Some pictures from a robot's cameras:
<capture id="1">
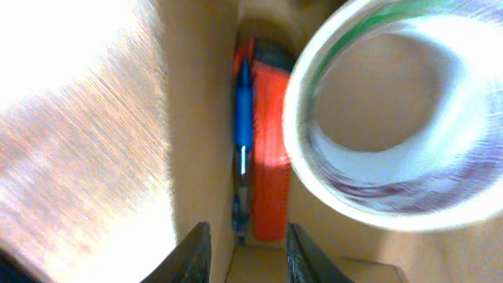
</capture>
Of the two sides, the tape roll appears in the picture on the right.
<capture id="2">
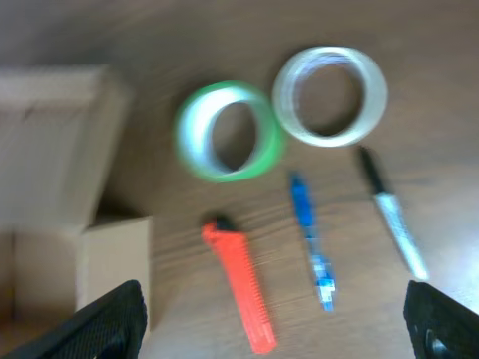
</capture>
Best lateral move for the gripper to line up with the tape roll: right.
